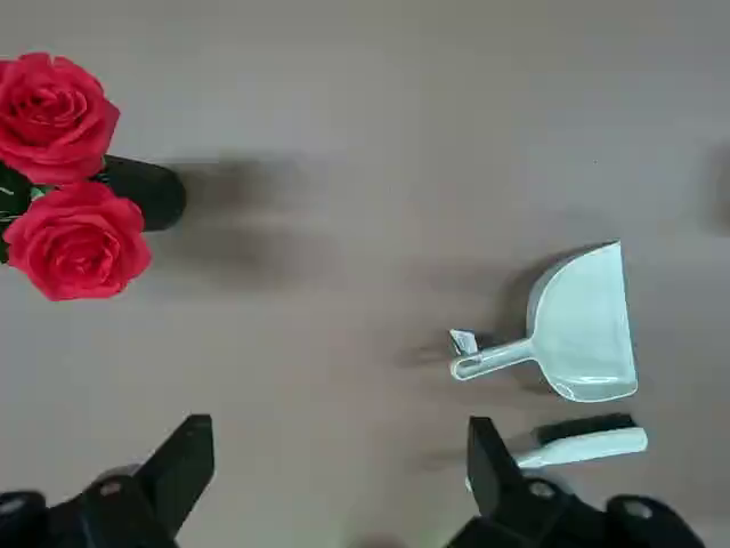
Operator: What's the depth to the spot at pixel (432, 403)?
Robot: Approximately 0.693 meters.
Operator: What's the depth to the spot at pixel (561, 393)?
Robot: Approximately 0.658 meters.
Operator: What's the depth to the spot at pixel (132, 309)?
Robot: Approximately 0.676 meters.
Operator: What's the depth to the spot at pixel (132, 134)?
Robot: Approximately 0.636 meters.
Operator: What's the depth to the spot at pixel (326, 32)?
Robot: Approximately 0.612 meters.
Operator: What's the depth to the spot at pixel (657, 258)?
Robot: Approximately 0.654 meters.
